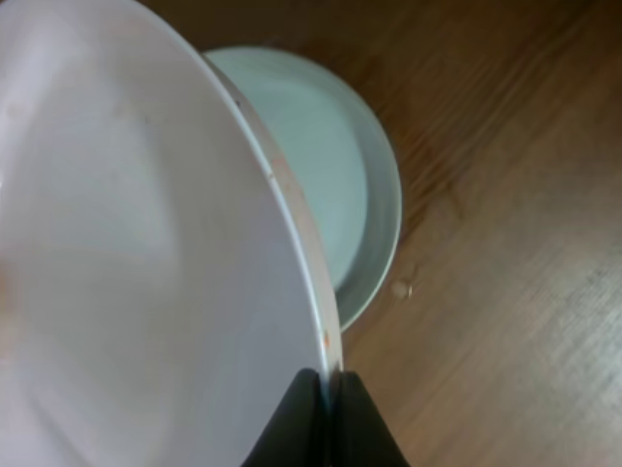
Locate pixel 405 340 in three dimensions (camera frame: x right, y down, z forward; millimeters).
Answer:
(59, 67, 296)

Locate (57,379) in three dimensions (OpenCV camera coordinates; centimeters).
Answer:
(-8.7, 5.0, 16.4)

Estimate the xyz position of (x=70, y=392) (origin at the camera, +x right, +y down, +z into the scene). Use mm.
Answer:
(-81, 54, 162)

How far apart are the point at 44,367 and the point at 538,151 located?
0.284 m

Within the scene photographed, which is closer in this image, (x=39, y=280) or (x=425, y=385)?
(x=39, y=280)

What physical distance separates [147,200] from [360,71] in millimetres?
209

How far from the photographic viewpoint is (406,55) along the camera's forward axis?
0.966 ft

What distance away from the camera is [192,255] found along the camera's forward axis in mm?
122

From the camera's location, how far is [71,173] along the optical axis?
0.452 feet

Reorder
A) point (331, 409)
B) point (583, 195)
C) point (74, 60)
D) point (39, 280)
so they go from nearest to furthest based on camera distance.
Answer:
point (331, 409) < point (74, 60) < point (39, 280) < point (583, 195)

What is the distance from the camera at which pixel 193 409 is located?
13.3 cm

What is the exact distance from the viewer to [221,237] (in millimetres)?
115

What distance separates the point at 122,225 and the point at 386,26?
9.09 inches

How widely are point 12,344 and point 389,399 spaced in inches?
8.25

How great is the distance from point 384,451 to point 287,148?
0.246 metres

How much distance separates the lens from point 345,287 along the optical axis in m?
0.291

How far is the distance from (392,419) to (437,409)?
29 millimetres

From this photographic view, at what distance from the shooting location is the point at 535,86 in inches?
11.42

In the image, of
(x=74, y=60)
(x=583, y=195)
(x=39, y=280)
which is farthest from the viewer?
(x=583, y=195)

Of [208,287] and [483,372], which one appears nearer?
[208,287]

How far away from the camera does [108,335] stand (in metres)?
0.146

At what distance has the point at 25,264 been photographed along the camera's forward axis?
160mm
